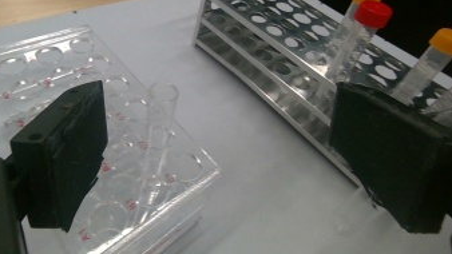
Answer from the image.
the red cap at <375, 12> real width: 20mm
